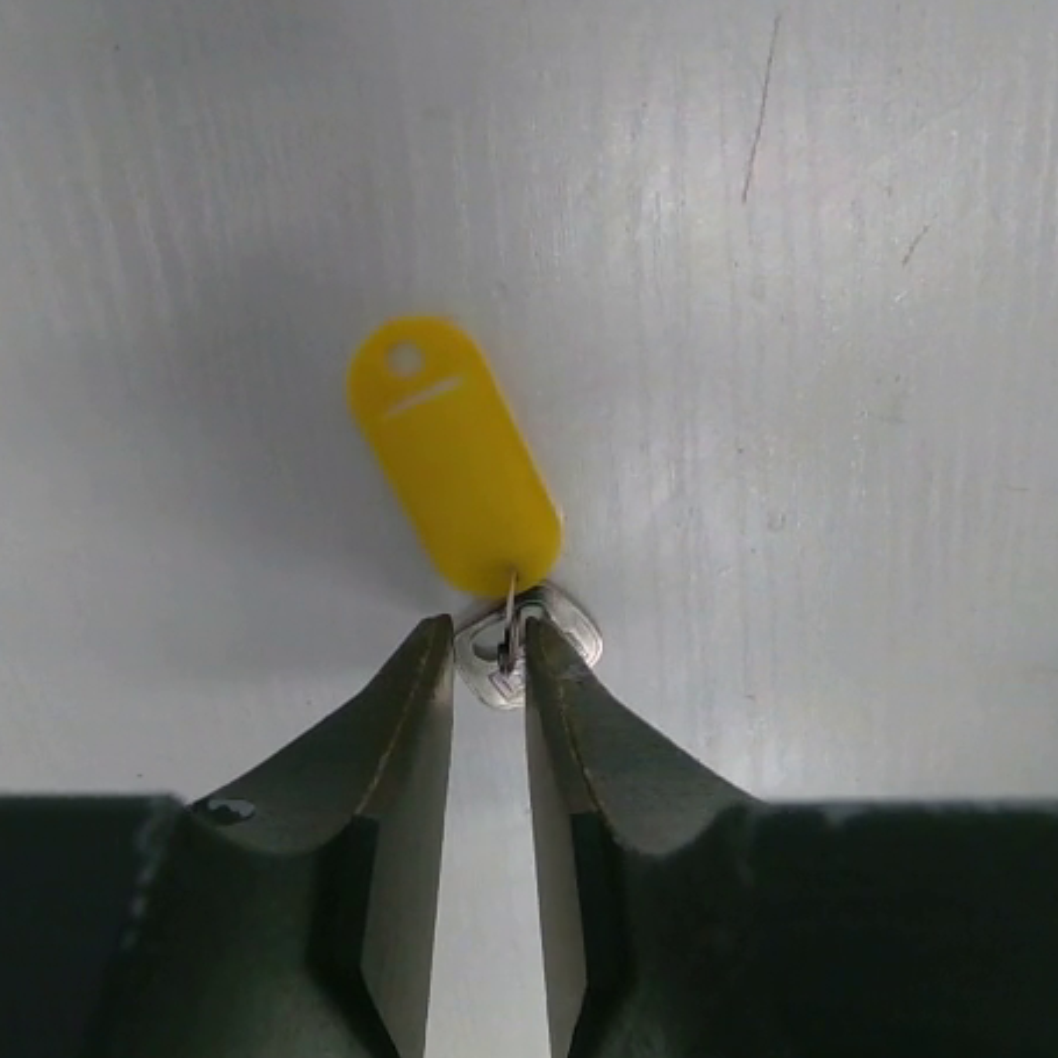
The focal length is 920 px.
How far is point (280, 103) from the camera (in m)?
0.123
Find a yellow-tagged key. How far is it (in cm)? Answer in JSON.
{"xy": [431, 412], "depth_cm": 13.9}
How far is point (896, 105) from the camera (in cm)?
12.5
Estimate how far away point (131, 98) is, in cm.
12.2
